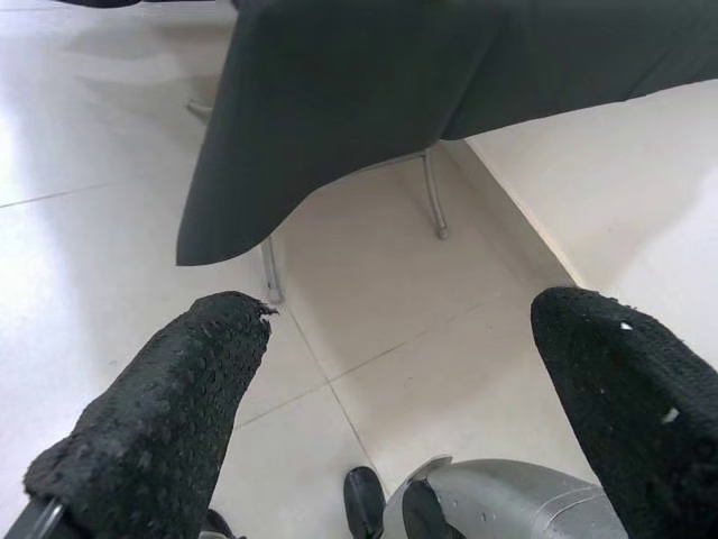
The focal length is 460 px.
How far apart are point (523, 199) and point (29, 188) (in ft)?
3.697

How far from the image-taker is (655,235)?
0.962 m

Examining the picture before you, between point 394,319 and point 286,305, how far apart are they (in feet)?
0.782

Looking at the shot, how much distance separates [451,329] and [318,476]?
1.433 ft

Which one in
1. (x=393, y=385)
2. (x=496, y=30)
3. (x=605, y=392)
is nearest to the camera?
(x=605, y=392)

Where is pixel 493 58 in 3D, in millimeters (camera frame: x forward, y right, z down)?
(324, 93, -153)

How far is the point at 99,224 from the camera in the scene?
90.2 cm

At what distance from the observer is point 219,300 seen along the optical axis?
9.0 centimetres

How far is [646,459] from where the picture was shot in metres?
0.067

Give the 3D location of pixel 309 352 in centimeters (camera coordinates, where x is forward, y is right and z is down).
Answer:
(90.8, -10.8, 15.7)

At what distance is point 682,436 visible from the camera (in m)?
0.062

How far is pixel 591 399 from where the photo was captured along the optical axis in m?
0.079

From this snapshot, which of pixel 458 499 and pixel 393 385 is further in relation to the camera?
pixel 393 385

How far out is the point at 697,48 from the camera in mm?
487

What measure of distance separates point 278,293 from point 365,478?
1.284 ft

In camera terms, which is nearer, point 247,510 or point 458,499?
point 458,499

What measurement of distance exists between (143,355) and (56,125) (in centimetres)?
114.0

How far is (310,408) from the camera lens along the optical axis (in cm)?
85.3

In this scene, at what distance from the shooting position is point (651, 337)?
0.234 feet

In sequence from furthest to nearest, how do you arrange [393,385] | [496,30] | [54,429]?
[393,385]
[54,429]
[496,30]

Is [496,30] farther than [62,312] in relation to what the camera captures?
No

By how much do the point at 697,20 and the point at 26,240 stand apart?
1.053 metres

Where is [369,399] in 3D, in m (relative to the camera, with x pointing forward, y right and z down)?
(0.899, 0.012, 0.248)
